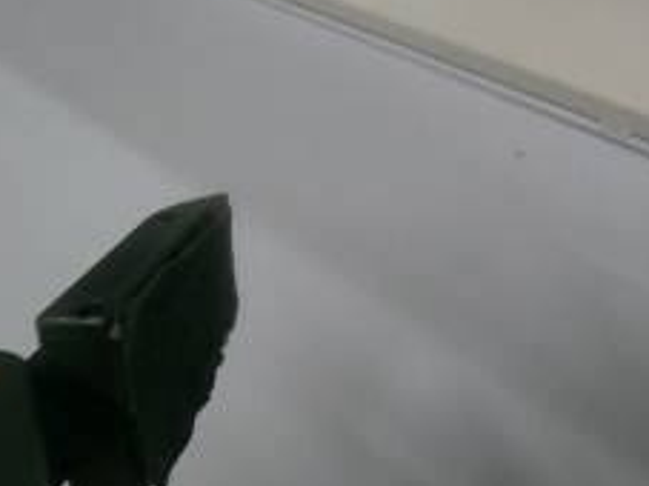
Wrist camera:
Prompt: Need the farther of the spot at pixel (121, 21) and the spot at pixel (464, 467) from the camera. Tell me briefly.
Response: The spot at pixel (121, 21).

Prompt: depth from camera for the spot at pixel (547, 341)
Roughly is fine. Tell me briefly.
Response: Maybe 148 millimetres.

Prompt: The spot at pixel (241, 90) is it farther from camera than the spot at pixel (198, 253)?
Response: yes

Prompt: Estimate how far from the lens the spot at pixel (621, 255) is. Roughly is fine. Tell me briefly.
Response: It's roughly 157 millimetres from the lens.

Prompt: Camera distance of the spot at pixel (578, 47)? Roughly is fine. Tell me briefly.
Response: Around 189 millimetres.

